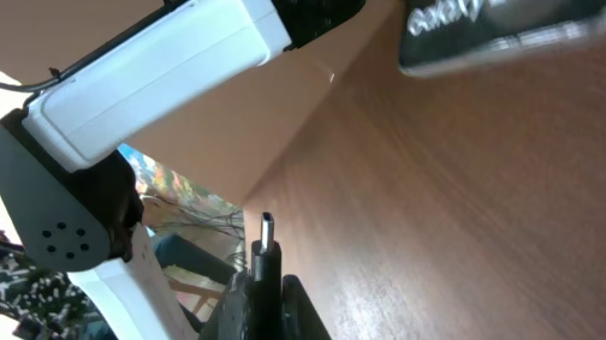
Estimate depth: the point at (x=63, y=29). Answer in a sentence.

The image puts the point at (x=63, y=29) at a depth of 69.6 centimetres.

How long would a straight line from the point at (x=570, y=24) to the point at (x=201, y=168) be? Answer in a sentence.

Measured in 3D, the distance from the point at (x=570, y=24) to the point at (x=201, y=168) is 88.2 centimetres.

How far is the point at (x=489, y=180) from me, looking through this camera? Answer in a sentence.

Relative to the camera, the point at (x=489, y=180) sits at a depth of 42.7 centimetres.

